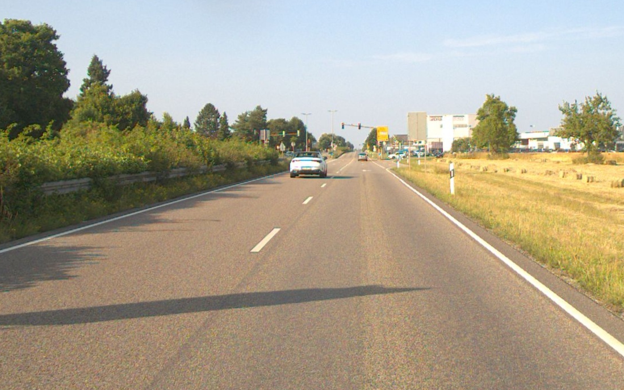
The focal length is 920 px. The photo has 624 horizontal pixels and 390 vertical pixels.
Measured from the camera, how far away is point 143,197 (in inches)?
986

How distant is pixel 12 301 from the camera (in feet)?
30.8

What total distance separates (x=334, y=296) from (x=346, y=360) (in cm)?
284

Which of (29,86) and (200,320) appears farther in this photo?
(29,86)

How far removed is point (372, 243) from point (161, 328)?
7.24 metres

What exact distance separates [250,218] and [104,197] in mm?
4180

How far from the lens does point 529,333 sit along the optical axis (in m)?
7.64

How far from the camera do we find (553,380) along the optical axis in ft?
19.9

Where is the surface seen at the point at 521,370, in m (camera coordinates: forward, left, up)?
(6.26, -1.44, -1.15)

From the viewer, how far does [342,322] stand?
321 inches

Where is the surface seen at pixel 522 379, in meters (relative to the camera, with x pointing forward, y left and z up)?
(6.08, -1.40, -1.17)

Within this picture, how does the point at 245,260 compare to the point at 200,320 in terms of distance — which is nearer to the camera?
the point at 200,320

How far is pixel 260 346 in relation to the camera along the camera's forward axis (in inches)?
287

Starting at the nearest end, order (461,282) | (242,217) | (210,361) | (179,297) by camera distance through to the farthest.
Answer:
(210,361) → (179,297) → (461,282) → (242,217)

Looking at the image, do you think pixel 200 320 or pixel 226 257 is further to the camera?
pixel 226 257

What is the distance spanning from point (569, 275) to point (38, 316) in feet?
21.2

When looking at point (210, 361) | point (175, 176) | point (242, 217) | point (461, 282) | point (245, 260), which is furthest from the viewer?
point (175, 176)

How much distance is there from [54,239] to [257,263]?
15.9 ft

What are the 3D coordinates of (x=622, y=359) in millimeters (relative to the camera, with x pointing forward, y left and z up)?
(6686, -2295, -1159)

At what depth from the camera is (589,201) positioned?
31.3m

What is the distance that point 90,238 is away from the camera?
15.8 m

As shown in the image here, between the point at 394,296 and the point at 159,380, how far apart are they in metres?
3.88

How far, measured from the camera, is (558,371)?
6344 millimetres
